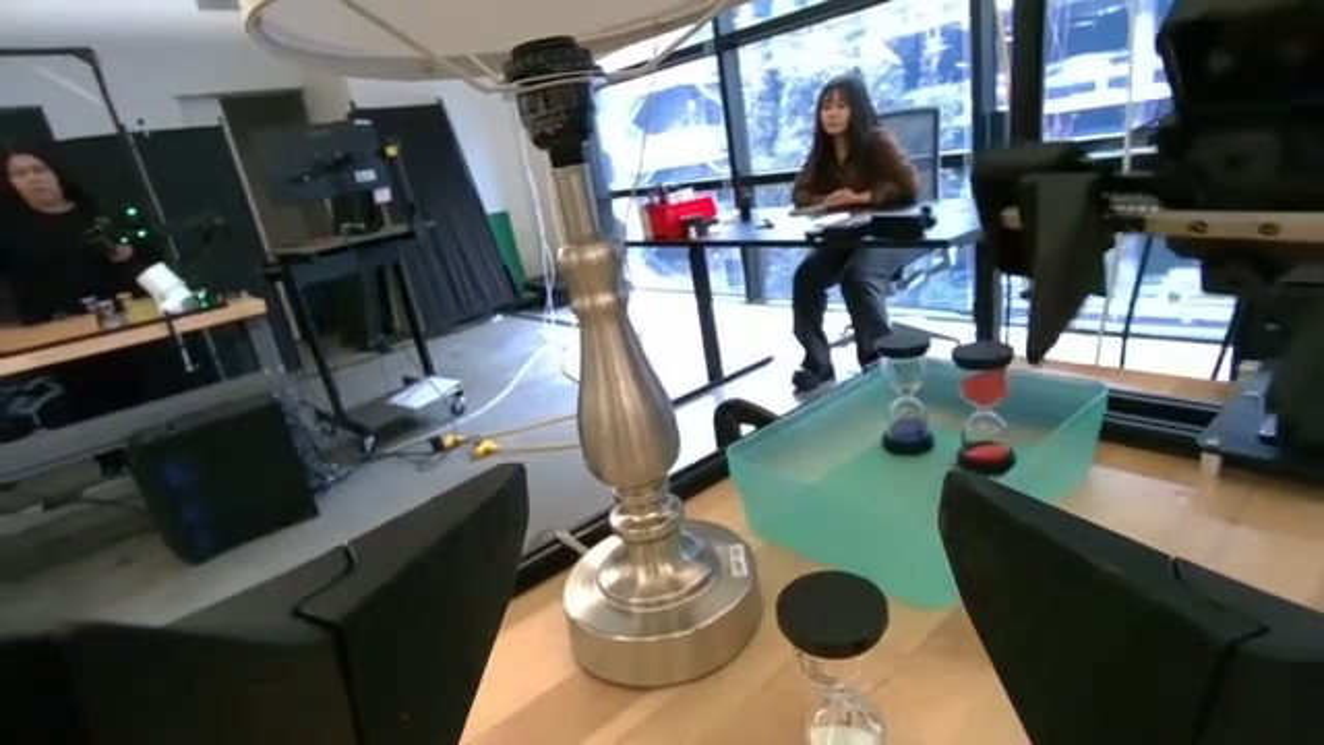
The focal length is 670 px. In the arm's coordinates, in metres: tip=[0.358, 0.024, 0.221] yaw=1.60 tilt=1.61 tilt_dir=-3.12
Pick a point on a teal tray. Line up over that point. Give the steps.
Teal tray: pixel (838, 497)
Going straight down, the gripper lands: below the picture
Gap right in the picture ~ 0.084 m
Gap up in the picture ~ 0.292 m
Picture right, in the arm's axes = (cos(yaw), sin(yaw)) = (cos(1.60), sin(1.60)) = (-0.029, 1.000)
Picture up, in the arm's axes = (-sin(yaw), cos(yaw)) = (-1.000, -0.029)
Move = gap right * picture right + gap up * picture up = 0.084 * (-0.029, 1.000) + 0.292 * (-1.000, -0.029) = (-0.294, 0.076) m
Target = tip + move = (0.358, 0.024) + (-0.294, 0.076) = (0.064, 0.100) m
Length of the move = sqrt((-0.294)**2 + 0.076**2) = 0.304 m
Lined up already (within 0.02 m)? 0.304 >= 0.02, so no
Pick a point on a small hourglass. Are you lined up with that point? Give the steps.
Small hourglass: pixel (830, 603)
Going straight down, the gripper lands: below the picture
Gap right in the picture ~ 0.045 m
Gap up in the picture ~ 0.145 m
Picture right, in the arm's axes = (cos(yaw), sin(yaw)) = (cos(1.60), sin(1.60)) = (-0.029, 1.000)
Picture up, in the arm's axes = (-sin(yaw), cos(yaw)) = (-1.000, -0.029)
Move = gap right * picture right + gap up * picture up = 0.045 * (-0.029, 1.000) + 0.145 * (-1.000, -0.029) = (-0.146, 0.041) m
Target = tip + move = (0.358, 0.024) + (-0.146, 0.041) = (0.212, 0.065) m
Length of the move = sqrt((-0.146)**2 + 0.041**2) = 0.152 m
Lined up (within 0.02 m)? 0.152 >= 0.02, so no
